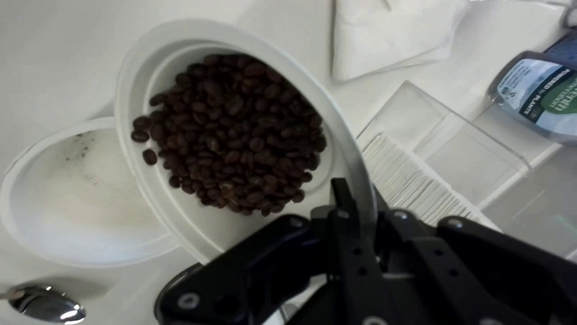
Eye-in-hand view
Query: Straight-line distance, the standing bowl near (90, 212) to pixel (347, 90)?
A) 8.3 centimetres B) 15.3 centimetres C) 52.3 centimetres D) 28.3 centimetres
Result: D) 28.3 centimetres
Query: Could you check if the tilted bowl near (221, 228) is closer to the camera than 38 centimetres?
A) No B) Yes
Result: B) Yes
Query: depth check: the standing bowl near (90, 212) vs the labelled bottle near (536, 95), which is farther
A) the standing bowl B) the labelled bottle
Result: B) the labelled bottle
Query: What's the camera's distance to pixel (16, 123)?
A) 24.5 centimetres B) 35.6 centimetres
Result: A) 24.5 centimetres
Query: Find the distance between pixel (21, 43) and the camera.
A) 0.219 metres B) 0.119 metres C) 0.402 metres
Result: A) 0.219 metres
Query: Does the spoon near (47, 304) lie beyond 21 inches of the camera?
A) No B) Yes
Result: A) No
